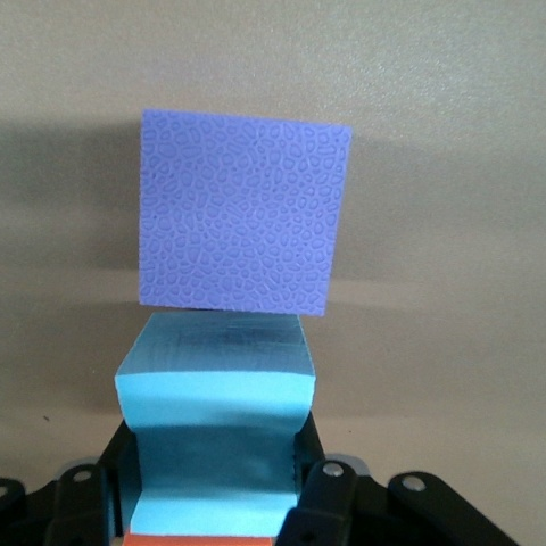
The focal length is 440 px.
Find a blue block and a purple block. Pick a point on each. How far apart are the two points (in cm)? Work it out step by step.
Blue block: at (215, 439), depth ≈ 13.3 cm
Purple block: at (242, 214), depth ≈ 13.1 cm
Offset across the image ≈ 6.8 cm
Depth offset = 13.3 − 13.1 = 0.2 cm
Distance = √(offset across the image² + depth offset²) = √(6.8² + 0.2²) = 6.8 cm
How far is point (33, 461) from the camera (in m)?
0.23
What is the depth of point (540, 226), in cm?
19.7
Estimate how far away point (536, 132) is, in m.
0.18
